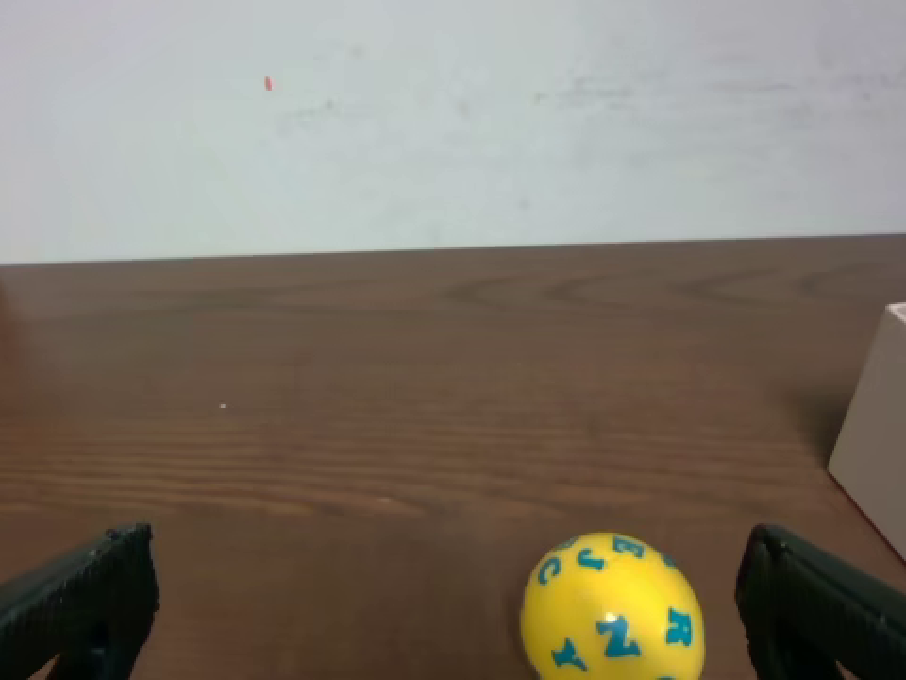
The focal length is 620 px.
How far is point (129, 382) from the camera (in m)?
0.445
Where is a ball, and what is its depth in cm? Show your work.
Pixel: (612, 614)
Opposite edges: (523, 606), (697, 606)
Span in the image = 697 - 523 = 174 px
Physical span: about 5.9 cm
Distance = focal length * physical span / span in the image = 620 * 5.9 / 174 = 21.0 cm
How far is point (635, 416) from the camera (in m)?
0.377
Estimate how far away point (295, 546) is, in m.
0.309
